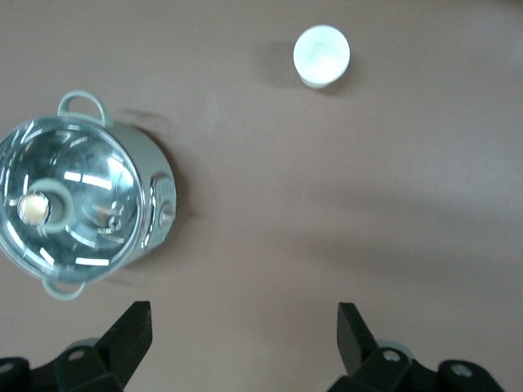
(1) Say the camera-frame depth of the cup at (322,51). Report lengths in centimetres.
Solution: 46.4 cm
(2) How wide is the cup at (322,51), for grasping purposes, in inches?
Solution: 3.1 in
